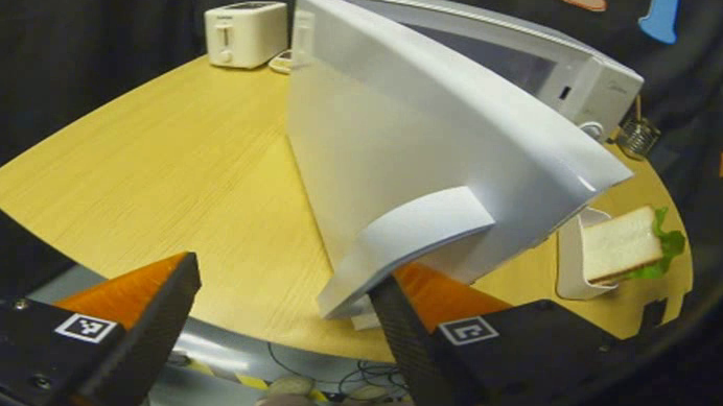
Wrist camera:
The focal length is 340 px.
1. camera to the door handle at x=410, y=241 longer than camera to pixel x=189, y=115?
No
2. What distance separates the toaster at x=246, y=33 from the camera? Answer in cm. Round it. Number only.
52
3. i need the depth for pixel x=171, y=195
Answer in cm. Round it. Number only.
31
4. How far away from the viewer does pixel x=445, y=302 sit? Answer in cm. Round it. Number only.
11
5. Depth to pixel x=76, y=229, please. Answer in cm. Round it. Number only.
24
6. Find the depth of pixel x=223, y=28. Answer in cm. Round it. Number only.
50
